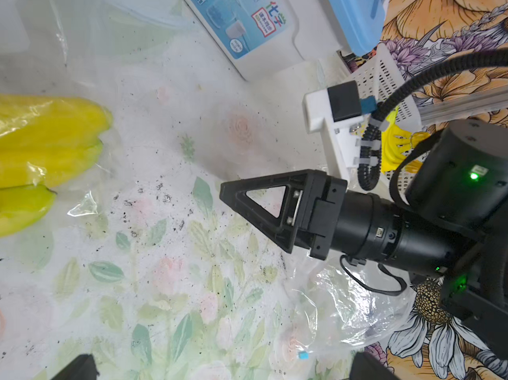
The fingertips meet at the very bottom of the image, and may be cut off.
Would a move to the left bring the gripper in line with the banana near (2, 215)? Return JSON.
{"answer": true}

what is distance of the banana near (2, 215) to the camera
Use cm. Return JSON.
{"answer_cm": 16.8}

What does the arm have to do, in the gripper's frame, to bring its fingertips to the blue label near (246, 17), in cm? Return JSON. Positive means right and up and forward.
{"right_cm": 2.5, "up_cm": 14.9, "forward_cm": 32.7}

